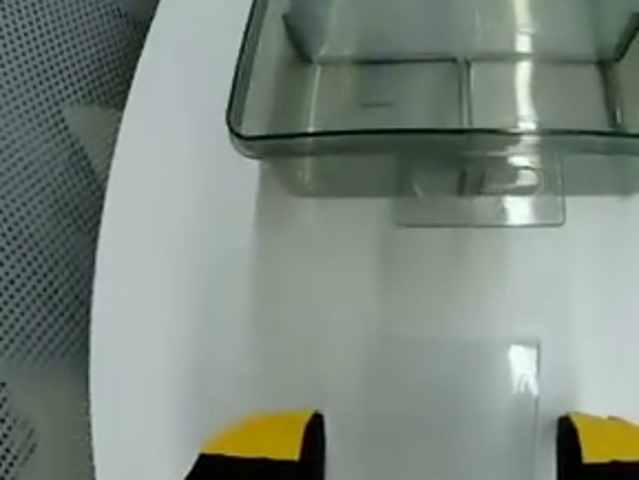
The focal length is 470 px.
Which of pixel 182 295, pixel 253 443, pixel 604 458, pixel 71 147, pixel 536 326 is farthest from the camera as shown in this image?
pixel 71 147

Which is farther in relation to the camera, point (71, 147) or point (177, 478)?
point (71, 147)

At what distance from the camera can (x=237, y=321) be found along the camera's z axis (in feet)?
0.469

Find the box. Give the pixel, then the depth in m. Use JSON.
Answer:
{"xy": [399, 142], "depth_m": 0.095}

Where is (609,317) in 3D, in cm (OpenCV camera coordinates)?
(8.1, 2.4, 11.4)

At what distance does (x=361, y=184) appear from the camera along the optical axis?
0.129 meters

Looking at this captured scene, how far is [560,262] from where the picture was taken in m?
0.121

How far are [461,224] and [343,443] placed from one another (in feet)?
0.238

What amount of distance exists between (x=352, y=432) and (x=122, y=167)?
4.92 inches

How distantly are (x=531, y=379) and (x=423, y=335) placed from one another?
33mm

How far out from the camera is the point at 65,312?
0.166 meters

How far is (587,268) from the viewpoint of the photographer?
0.388ft

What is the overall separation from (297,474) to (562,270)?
0.091m

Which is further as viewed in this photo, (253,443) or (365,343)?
(365,343)

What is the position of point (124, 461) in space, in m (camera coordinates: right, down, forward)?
(-0.073, 0.077, 0.144)

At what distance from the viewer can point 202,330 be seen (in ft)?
0.477

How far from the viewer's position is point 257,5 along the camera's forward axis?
112mm

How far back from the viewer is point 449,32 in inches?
5.22

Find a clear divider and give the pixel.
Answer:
(483, 385)
